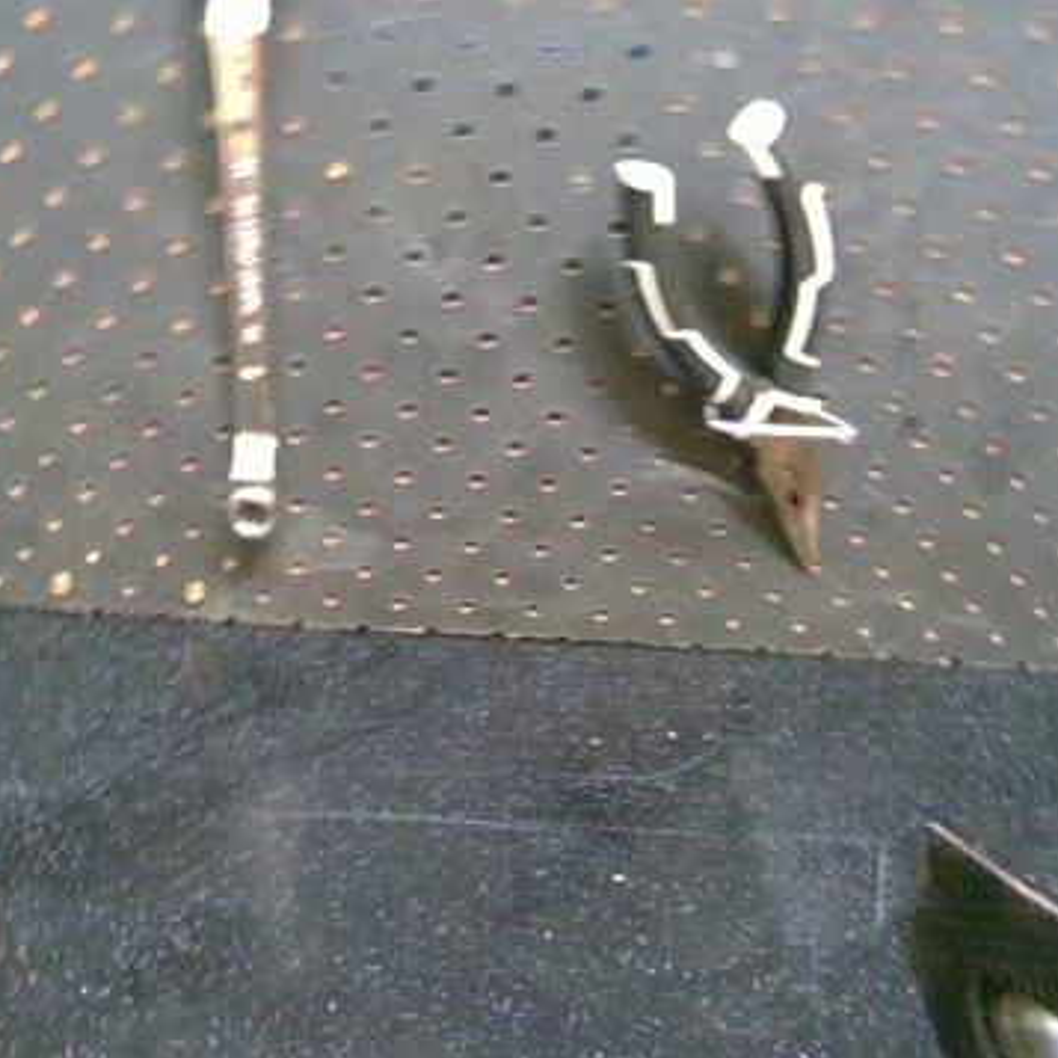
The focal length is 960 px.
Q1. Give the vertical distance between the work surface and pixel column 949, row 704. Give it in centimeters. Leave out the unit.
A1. 0.0

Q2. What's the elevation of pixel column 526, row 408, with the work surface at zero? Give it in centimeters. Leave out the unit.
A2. 9.3

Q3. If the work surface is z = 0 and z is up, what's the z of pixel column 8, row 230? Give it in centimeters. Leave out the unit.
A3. 14.4

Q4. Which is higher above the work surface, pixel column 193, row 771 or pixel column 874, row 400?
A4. pixel column 874, row 400

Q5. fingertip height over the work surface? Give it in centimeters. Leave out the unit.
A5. 15.0

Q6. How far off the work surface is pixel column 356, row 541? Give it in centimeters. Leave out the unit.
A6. 3.6

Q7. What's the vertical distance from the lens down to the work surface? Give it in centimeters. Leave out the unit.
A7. 23.1

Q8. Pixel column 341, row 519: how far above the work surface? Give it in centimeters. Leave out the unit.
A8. 4.5

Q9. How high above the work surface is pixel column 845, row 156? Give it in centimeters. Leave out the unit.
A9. 18.1

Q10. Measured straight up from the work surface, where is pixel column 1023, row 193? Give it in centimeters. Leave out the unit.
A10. 17.3

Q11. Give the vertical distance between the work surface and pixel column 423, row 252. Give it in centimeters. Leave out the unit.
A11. 14.4

